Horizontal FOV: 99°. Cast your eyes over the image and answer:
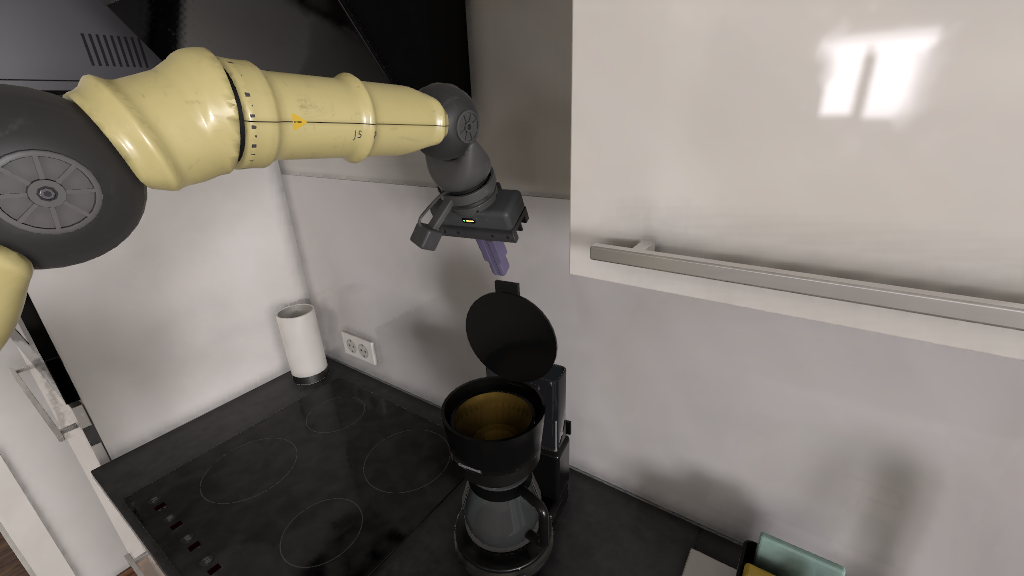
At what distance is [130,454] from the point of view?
1040 millimetres

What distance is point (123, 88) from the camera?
0.823 ft

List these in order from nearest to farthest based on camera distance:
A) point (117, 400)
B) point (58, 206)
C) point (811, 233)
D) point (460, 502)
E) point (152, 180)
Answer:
point (58, 206) → point (152, 180) → point (811, 233) → point (460, 502) → point (117, 400)

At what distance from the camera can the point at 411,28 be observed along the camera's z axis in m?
0.651

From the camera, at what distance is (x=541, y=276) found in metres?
0.824

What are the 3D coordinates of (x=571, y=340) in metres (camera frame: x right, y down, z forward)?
(0.114, 0.100, 0.835)

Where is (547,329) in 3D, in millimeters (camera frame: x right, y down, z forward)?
(53, 61, 647)

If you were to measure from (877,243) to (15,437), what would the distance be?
2.130m

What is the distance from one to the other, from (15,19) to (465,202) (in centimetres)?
103.4

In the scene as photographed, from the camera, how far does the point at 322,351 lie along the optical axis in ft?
4.252

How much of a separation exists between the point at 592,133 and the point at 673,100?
65 millimetres

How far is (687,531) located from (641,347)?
0.358 metres

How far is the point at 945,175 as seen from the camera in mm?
244

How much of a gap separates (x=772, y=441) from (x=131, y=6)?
126.6 centimetres

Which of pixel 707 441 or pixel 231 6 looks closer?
pixel 231 6

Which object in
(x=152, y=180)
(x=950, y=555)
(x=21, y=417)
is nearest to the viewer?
(x=152, y=180)

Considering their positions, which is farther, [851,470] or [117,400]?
[117,400]

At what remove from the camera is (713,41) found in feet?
0.933

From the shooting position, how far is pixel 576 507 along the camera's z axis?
855mm

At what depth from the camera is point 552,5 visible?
2.136 ft

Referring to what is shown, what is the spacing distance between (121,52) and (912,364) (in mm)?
1541

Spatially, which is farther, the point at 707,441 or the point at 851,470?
the point at 707,441

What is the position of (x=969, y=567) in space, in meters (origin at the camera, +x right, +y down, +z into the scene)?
(0.609, 0.372, 0.582)
